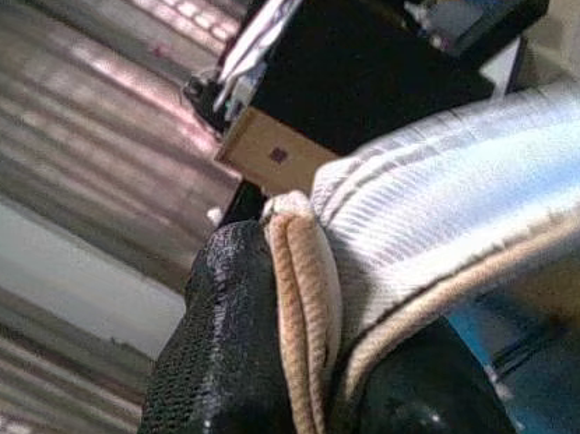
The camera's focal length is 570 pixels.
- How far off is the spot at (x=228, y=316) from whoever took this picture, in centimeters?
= 6.3
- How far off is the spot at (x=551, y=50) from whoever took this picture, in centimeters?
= 98.5
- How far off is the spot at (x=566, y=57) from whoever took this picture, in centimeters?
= 99.2
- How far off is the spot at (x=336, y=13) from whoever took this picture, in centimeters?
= 88.4
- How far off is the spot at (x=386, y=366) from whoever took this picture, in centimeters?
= 6.2
